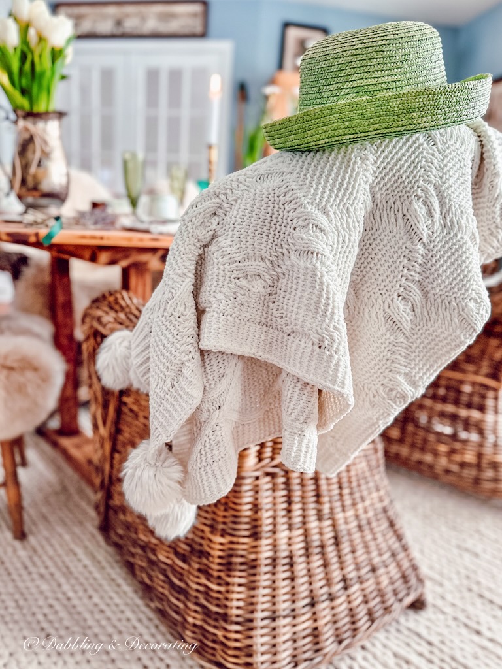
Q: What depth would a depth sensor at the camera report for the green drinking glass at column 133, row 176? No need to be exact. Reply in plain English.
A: The distance between the lens and the green drinking glass at column 133, row 176 is 178 cm.
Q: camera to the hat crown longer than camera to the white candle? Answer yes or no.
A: No
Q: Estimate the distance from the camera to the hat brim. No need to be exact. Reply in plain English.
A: The distance from the camera to the hat brim is 89 cm.
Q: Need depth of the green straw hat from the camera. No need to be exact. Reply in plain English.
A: The picture puts the green straw hat at a depth of 91 cm.
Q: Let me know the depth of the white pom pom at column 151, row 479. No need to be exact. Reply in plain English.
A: From where the picture was taken, the white pom pom at column 151, row 479 is about 101 cm away.
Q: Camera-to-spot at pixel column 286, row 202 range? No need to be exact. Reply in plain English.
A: Relative to the camera, the spot at pixel column 286, row 202 sits at a depth of 90 cm.
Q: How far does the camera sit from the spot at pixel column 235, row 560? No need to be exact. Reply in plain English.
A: The depth of the spot at pixel column 235, row 560 is 117 cm.
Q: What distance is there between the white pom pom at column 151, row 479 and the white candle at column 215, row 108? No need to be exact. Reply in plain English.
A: The white pom pom at column 151, row 479 and the white candle at column 215, row 108 sit about 113 cm from each other.
